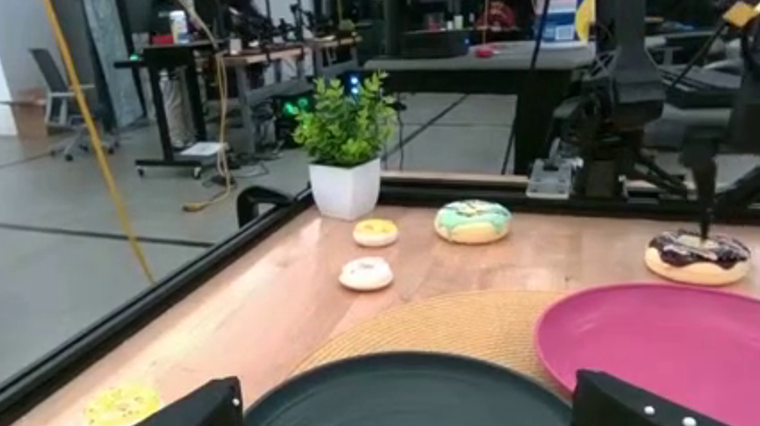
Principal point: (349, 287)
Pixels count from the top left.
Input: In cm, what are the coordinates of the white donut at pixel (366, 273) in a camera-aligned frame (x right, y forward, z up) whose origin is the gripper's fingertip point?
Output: (0.6, 43.1, 3.2)
